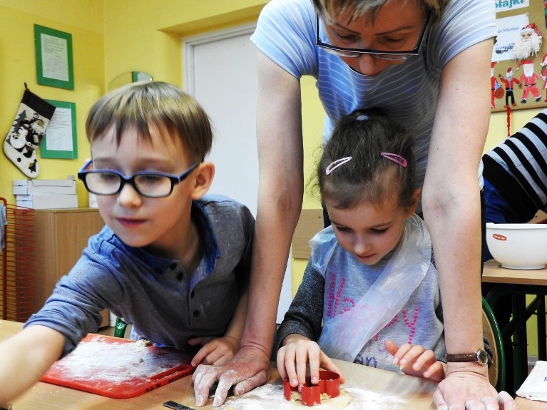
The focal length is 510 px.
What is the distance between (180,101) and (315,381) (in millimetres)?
547

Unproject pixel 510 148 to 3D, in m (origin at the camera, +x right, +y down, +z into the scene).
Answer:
(0.94, -0.22, 2.03)

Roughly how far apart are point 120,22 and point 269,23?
3351mm

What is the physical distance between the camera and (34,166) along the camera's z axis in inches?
140

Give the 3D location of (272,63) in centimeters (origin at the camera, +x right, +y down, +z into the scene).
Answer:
(0, -28, 102)

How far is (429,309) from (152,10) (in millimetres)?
3406

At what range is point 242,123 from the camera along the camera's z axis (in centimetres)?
367

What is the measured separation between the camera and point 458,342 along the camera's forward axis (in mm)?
796

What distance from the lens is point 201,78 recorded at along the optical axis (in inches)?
153

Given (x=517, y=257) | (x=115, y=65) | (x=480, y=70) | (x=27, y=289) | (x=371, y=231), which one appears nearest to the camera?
(x=480, y=70)

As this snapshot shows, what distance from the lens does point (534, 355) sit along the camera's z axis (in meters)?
2.70

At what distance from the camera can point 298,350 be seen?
2.95ft

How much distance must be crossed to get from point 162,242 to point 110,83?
11.2 feet

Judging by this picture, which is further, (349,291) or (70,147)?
(70,147)

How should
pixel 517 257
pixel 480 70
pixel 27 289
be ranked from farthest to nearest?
pixel 27 289 → pixel 517 257 → pixel 480 70

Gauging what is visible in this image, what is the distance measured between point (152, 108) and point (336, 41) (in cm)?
33

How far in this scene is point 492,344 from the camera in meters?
1.01

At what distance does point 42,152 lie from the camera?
11.8 feet

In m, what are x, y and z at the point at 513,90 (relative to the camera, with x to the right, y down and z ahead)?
(1.27, -0.61, 2.70)

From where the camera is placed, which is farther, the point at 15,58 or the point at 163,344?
the point at 15,58

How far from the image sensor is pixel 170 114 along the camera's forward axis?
90cm

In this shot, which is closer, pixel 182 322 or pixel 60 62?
pixel 182 322

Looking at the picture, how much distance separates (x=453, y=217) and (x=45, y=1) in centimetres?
373
